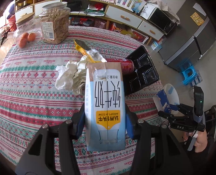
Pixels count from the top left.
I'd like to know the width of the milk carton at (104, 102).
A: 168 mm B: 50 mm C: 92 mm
B
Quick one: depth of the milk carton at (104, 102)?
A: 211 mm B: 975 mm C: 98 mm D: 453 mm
C
